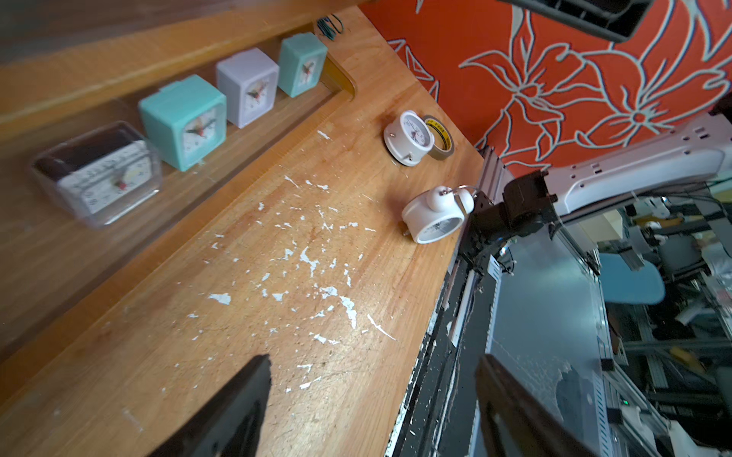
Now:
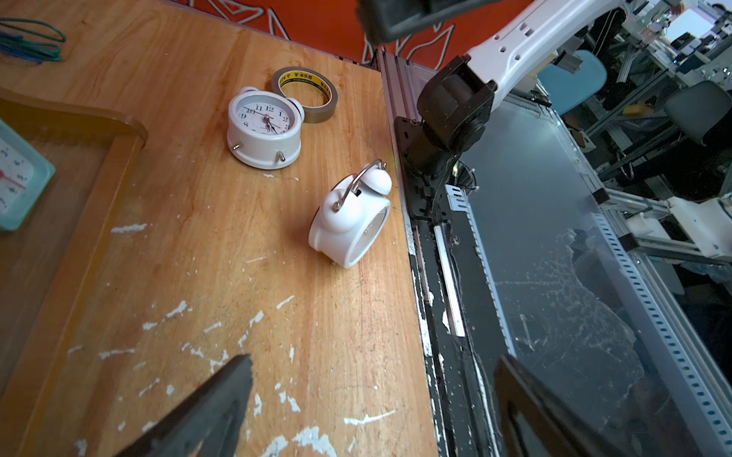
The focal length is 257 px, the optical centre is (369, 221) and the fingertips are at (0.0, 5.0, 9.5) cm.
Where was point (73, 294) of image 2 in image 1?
[298, 141]
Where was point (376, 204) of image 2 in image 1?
[458, 212]
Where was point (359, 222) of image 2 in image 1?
[445, 212]
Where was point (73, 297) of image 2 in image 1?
[298, 142]
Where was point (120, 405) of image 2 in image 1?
[281, 204]
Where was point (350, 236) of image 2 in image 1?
[434, 217]
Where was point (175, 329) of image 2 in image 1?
[317, 194]
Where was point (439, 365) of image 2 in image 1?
[431, 346]
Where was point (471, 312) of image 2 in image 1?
[467, 337]
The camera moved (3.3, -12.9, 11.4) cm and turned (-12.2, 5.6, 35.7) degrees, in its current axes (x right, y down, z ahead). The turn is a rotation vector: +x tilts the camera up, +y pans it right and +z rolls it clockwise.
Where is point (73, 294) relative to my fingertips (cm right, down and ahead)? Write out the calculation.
Same point in image 1: (298, 141)
Lens distortion: small, but non-square pixels can throw off triangulation
Depth by eye ≈ 18.6 cm
Right of the camera ≈ -21.5 cm
Down from the camera ≈ 5.0 cm
Offset = (right, down, depth) − fingertips = (-21.5, 5.0, 18.6) − (0.0, 5.0, 9.5) = (-21.5, 0.0, 9.1) cm
Between the fingers? no
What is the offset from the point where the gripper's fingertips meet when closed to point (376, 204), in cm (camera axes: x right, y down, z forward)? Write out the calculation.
Same point in image 1: (458, 212)
Lens distortion: small
Without the rotation = (458, 212) rotated by (12.2, -5.6, -35.7) degrees = (397, 116)
Shift in y = 116 − 204 = -88 px
Pixels from centre = 116 − 221 = -105 px
Depth = (focal length × move down − pixels from centre × move ahead) ÷ shift = (257 × (-12.9) − (-105) × 11.4) ÷ (-88) = (-3315.3 − (-1197)) ÷ (-88) = -2118.3 ÷ (-88) = 24.1 cm
Right of the camera ≈ 0.6 cm
Down from the camera ≈ -1.4 cm
Offset = (right, down, depth) − fingertips = (0.6, -1.4, 24.1) − (0.0, 5.0, 9.5) = (0.6, -6.4, 14.6) cm
Between the fingers? no
